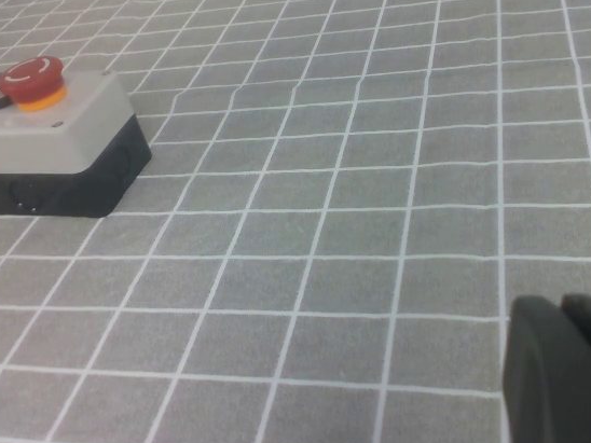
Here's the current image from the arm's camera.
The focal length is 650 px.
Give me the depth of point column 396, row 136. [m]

0.398

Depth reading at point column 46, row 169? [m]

0.390

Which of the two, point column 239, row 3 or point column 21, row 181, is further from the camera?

point column 239, row 3

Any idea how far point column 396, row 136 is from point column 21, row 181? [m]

0.231

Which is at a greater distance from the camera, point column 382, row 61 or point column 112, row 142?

point column 382, row 61

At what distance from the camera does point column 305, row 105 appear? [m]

0.451

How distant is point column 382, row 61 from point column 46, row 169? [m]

0.243

